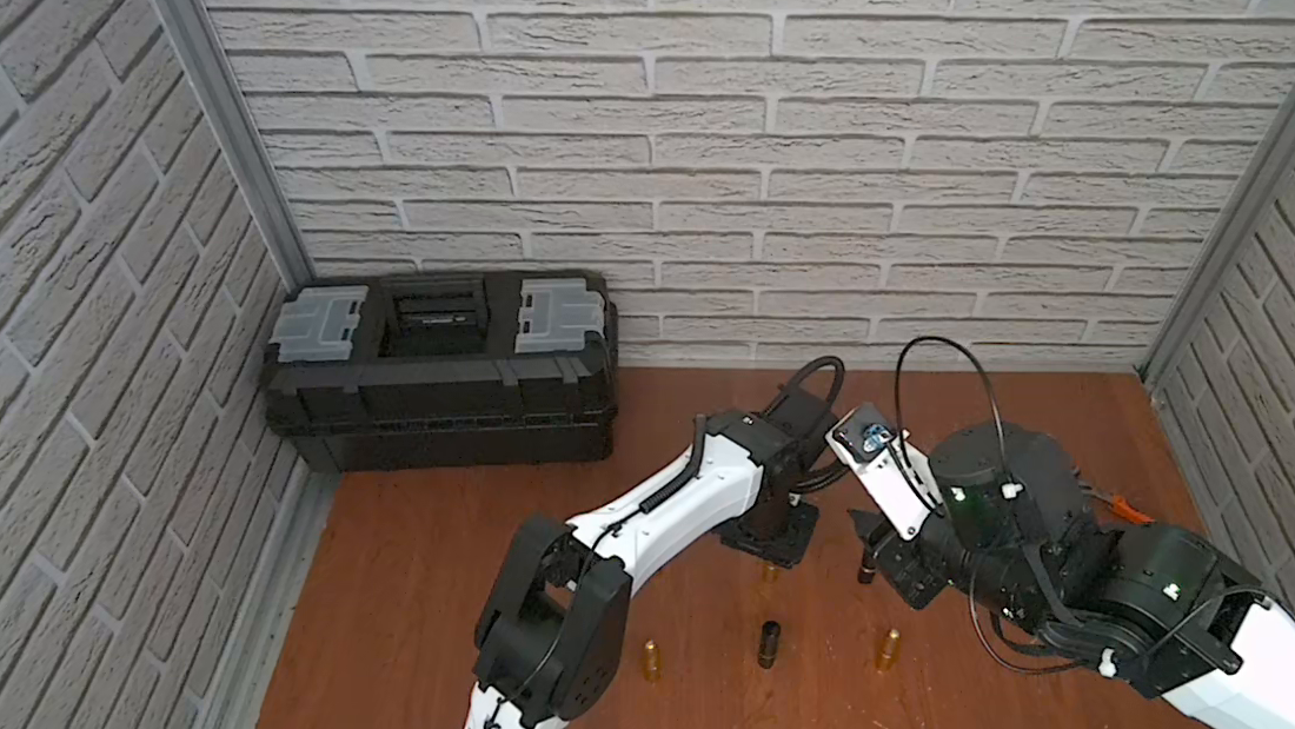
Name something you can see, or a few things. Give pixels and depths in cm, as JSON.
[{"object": "black plastic toolbox", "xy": [452, 366], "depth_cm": 98.2}]
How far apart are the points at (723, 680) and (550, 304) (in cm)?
49.3
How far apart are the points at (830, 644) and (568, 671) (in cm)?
44.9
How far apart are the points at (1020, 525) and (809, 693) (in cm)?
51.3
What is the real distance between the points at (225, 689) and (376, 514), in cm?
25.5
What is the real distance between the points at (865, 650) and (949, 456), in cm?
51.4
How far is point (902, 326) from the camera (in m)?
1.223
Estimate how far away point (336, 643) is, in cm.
96.3
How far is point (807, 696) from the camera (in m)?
0.925
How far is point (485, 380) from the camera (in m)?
0.985
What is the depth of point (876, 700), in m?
0.919
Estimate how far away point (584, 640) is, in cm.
57.5
